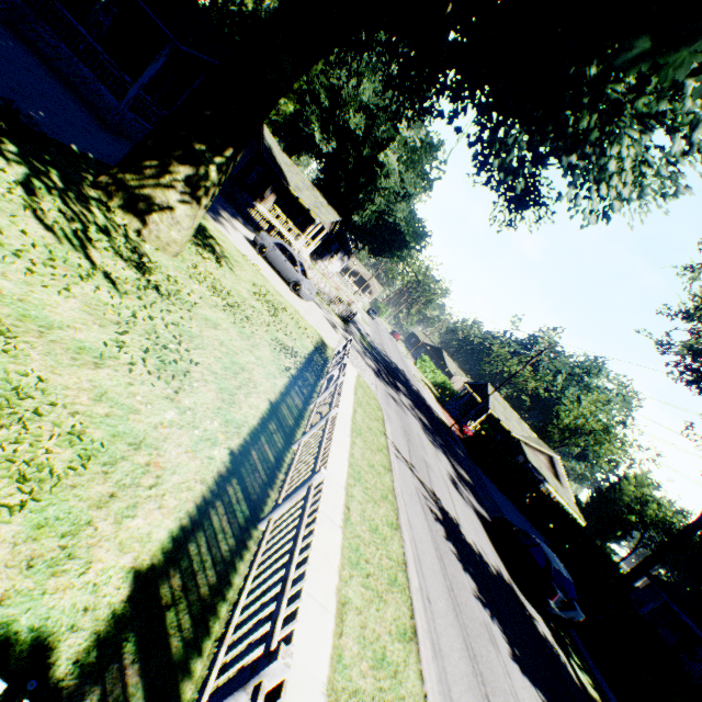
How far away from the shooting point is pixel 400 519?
9.09 metres

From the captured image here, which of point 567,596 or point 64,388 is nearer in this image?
point 64,388

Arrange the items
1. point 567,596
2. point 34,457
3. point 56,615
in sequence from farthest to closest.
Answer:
point 567,596 > point 34,457 > point 56,615

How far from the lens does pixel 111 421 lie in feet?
14.5

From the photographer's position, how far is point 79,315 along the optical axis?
5.35 metres

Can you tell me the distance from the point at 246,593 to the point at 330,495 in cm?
345

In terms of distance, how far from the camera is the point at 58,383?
4.23 m

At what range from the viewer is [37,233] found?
5988 mm

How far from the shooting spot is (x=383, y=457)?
38.0 ft

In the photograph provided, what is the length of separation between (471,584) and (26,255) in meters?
12.5

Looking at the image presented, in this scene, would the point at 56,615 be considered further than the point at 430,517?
No

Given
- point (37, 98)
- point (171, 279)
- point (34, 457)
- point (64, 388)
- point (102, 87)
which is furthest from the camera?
point (102, 87)

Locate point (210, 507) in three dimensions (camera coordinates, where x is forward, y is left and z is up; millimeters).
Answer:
(4680, 1879, -2084)

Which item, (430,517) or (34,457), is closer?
(34,457)

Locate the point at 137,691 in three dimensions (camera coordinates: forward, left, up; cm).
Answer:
(280, 170, -272)

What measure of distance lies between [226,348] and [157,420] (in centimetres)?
363

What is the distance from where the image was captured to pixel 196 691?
309 centimetres

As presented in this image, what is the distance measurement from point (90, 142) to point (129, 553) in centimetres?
1364

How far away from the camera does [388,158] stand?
39.2 meters

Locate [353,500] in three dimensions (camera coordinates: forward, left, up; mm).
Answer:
(7785, -61, -3321)

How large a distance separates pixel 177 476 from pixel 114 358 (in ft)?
6.91

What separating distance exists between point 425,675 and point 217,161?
472 inches

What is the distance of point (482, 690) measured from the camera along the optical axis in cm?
661
